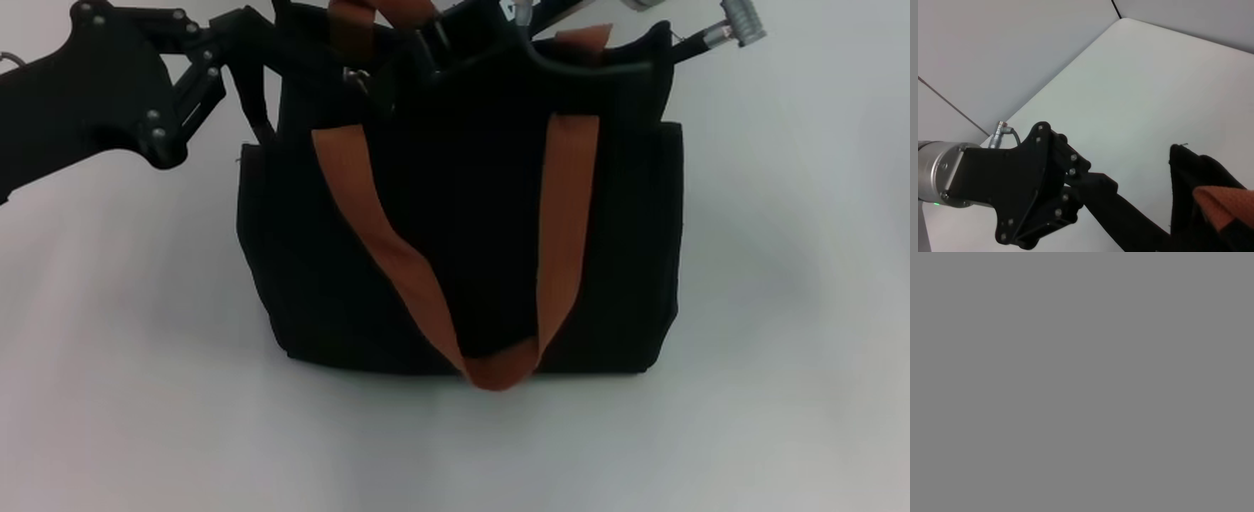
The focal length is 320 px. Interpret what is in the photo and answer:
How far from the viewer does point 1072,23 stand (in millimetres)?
718

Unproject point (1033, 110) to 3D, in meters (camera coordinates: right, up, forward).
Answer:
(-0.118, 0.036, 0.670)

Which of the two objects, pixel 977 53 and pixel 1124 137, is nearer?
pixel 1124 137

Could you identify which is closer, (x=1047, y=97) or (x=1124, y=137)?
(x=1124, y=137)

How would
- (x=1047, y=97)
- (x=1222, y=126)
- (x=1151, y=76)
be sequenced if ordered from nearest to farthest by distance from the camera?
(x=1222, y=126) → (x=1151, y=76) → (x=1047, y=97)

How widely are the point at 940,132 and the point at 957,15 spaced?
0.801 ft

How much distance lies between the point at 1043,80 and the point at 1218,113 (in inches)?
16.59

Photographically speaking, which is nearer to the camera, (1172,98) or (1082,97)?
(1172,98)

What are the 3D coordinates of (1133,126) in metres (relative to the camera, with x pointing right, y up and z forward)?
(0.071, 0.001, 0.508)

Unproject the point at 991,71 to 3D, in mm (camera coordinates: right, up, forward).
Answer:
(-205, 117, 669)

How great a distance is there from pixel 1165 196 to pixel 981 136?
1.553 feet

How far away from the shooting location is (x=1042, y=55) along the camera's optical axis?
2.341 ft

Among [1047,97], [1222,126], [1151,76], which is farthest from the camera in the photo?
[1047,97]

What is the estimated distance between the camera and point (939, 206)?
0.625 metres

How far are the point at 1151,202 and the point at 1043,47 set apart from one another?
440 millimetres

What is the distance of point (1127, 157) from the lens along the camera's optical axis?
1.562ft

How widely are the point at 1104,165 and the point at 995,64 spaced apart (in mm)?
342

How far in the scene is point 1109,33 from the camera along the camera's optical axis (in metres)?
0.713

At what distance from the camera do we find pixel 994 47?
0.651 metres

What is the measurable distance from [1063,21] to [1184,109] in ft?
1.195

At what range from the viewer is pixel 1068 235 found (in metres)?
0.447

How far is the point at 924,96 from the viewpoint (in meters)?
0.625

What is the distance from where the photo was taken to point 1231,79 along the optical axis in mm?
474
